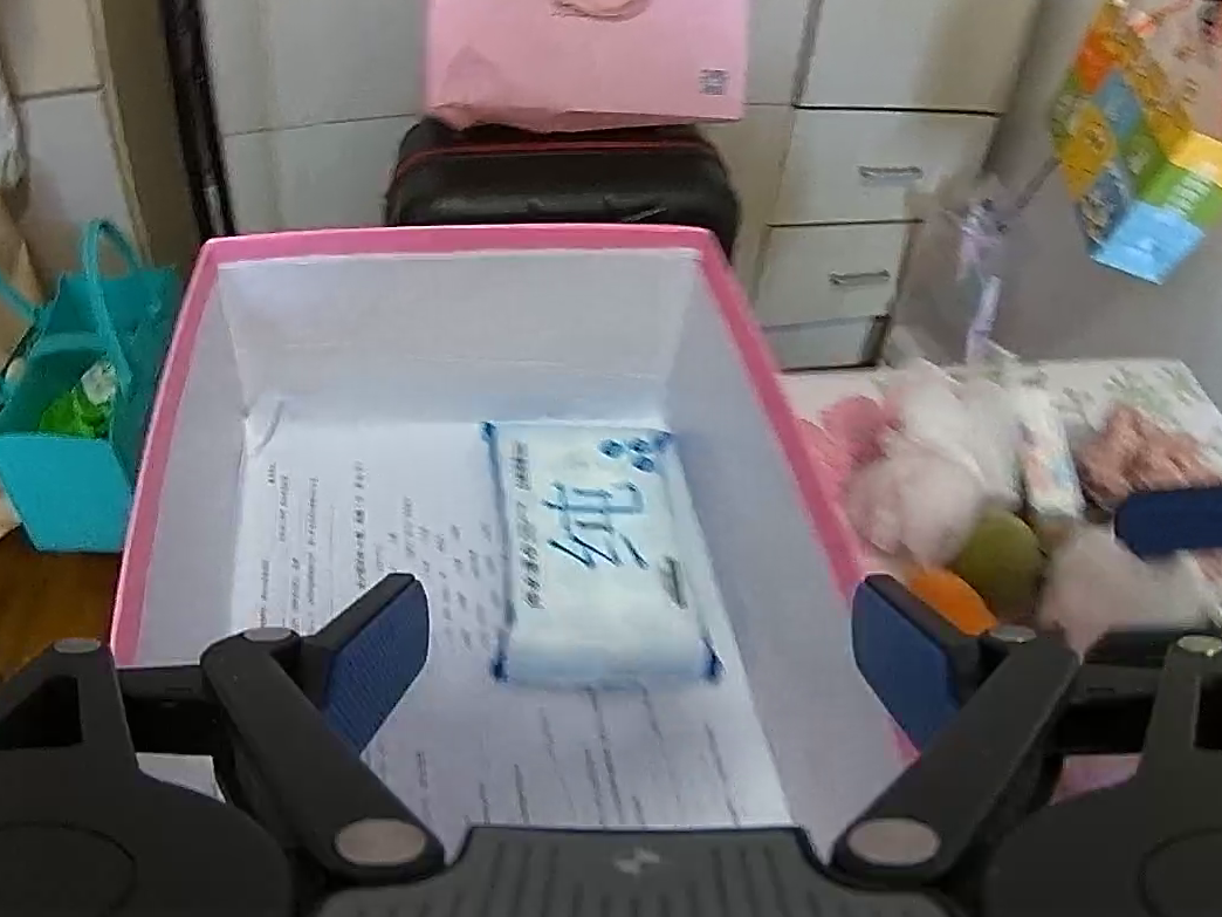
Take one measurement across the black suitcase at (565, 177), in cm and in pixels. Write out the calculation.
Physical size ≈ 35.5 cm
Edge pixels: (395, 161), (737, 194)
Size in pixels = √((737 − 395)² + (194 − 161)²) = 344 px
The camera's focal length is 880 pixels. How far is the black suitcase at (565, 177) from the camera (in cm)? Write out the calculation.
Depth = focal length × physical size / size in pixels = 880 × 35.5 / 344 = 90.8 cm
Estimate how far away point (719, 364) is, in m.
0.337
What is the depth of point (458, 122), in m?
0.851
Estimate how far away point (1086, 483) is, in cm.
40.1
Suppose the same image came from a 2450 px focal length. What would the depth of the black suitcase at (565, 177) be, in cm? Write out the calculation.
Depth = focal length × physical size / size in pixels = 2450 × 35.5 / 344 = 252.8 cm
